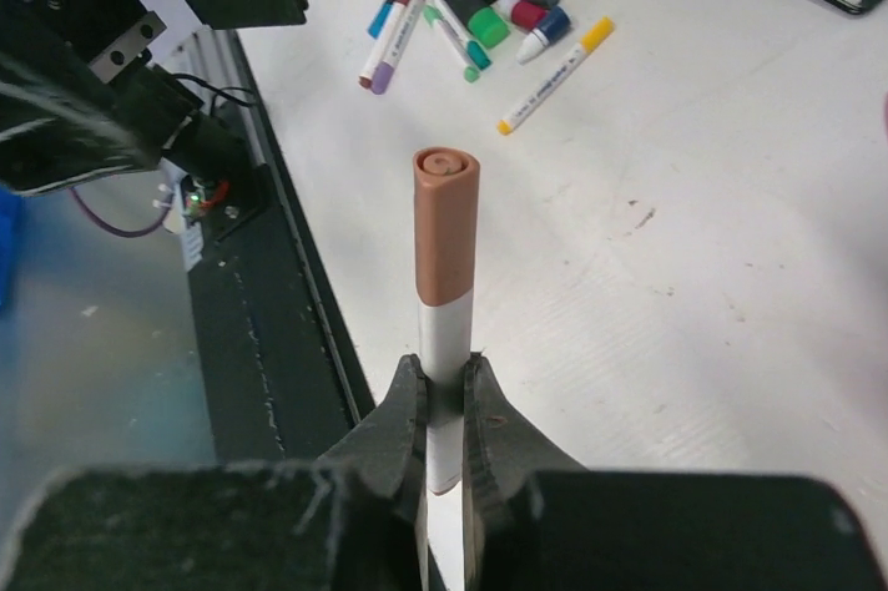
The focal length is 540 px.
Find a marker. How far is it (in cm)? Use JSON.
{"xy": [443, 167], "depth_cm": 9.3}
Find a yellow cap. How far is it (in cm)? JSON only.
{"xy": [601, 30], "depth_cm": 42.9}
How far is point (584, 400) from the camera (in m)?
0.335
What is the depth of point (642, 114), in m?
0.391
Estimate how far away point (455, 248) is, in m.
0.100
